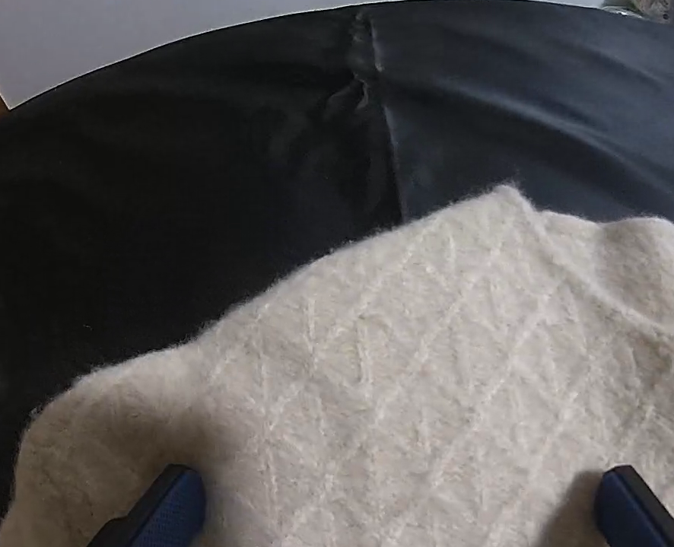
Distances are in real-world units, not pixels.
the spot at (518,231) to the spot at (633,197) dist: 7.6 cm.
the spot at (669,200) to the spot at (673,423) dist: 10.8 cm.
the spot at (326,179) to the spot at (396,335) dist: 8.2 cm.
